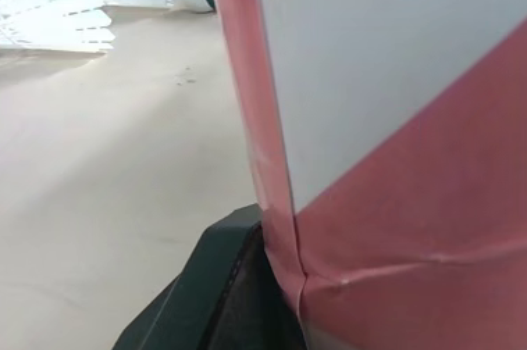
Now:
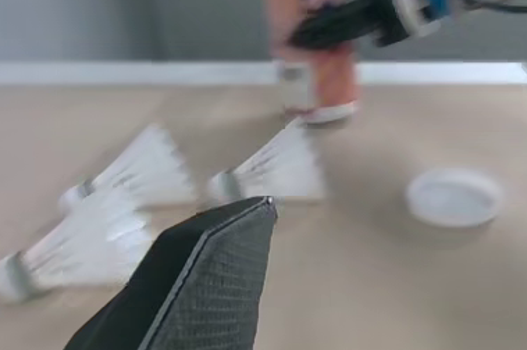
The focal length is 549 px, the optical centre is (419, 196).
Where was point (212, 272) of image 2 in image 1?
on the gripper
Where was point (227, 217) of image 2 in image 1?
on the gripper
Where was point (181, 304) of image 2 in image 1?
on the gripper
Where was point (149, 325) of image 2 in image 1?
on the gripper
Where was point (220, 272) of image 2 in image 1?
on the gripper
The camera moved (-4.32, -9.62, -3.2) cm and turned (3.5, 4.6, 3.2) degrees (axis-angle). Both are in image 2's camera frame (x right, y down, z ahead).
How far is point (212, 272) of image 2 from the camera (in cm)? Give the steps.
Match in image 1: it moves with the camera, so can't triangulate
Estimated depth ≈ 7.1 cm
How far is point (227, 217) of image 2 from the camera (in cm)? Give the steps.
Match in image 1: it moves with the camera, so can't triangulate
Estimated depth ≈ 8.1 cm
